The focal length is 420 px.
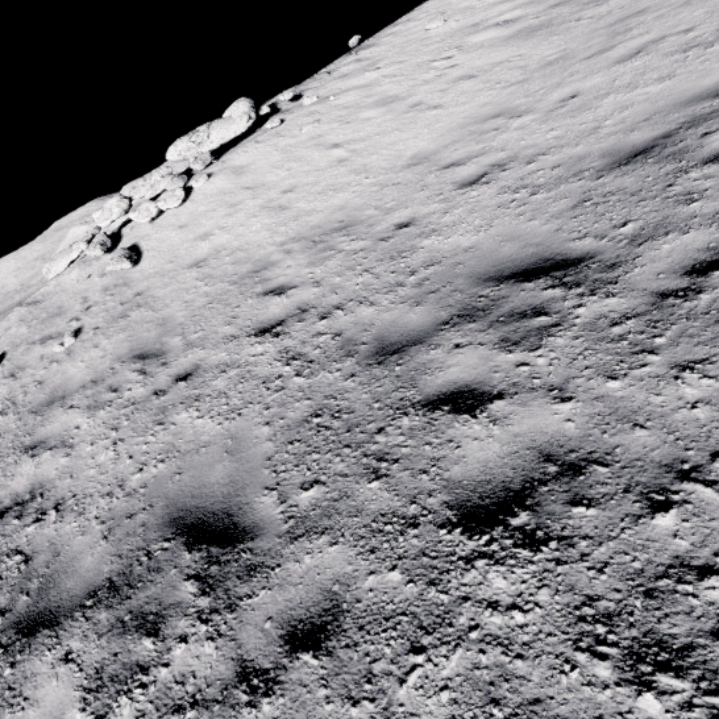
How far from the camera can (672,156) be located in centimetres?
511

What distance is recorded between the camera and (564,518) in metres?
2.54

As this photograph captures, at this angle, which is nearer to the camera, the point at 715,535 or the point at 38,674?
the point at 715,535

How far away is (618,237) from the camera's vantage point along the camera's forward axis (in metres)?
4.40

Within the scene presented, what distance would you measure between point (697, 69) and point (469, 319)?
592 centimetres

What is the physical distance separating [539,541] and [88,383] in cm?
688

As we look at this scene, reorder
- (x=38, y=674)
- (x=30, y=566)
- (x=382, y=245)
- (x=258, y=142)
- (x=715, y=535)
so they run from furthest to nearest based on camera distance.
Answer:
(x=258, y=142) > (x=382, y=245) > (x=30, y=566) > (x=38, y=674) > (x=715, y=535)

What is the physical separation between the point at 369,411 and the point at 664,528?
2.25 meters

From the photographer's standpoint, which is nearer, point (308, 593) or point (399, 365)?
point (308, 593)

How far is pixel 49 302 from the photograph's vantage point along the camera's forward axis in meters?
10.5

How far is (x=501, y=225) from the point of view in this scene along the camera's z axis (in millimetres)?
5700

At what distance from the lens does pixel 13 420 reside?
6586 mm

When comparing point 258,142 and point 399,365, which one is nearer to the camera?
point 399,365

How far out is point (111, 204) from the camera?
42.4ft

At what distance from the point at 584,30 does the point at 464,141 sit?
16.6 feet

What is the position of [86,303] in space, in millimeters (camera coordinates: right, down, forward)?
(-6450, -1328, 9537)

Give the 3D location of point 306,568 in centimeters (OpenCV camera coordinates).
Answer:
(-38, 144, 293)

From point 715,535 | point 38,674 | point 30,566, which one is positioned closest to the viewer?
point 715,535

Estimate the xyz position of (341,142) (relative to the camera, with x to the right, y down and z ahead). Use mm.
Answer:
(-485, -5588, 10740)

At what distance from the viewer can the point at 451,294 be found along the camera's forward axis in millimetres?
4984

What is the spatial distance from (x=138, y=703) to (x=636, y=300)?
470cm

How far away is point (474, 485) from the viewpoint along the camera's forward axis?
293cm

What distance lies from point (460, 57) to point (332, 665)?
14.3 m
